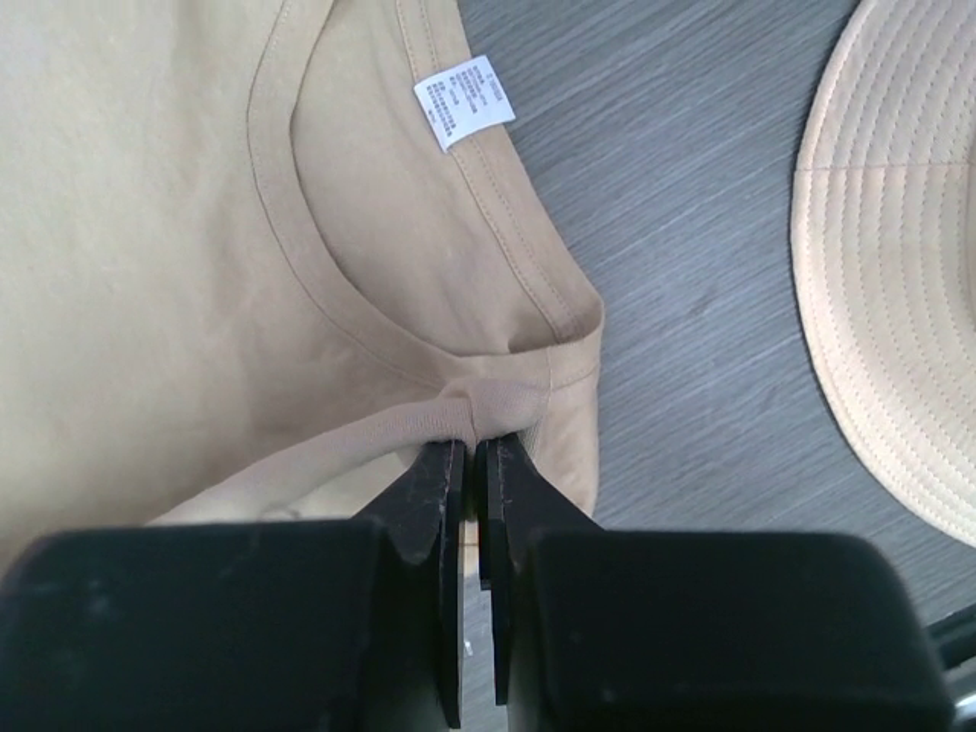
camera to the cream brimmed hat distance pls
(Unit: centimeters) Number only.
22.9
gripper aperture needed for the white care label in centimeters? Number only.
3.2
